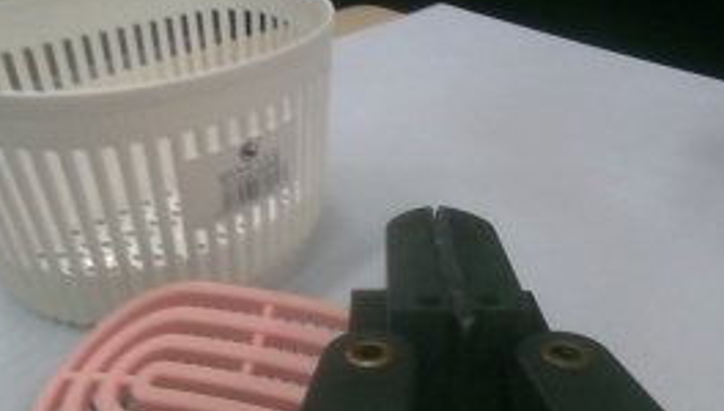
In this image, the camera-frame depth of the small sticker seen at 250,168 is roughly 22 cm.
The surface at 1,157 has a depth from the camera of 18 cm.
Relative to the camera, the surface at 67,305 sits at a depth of 22 cm.
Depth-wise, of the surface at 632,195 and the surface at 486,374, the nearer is the surface at 486,374.
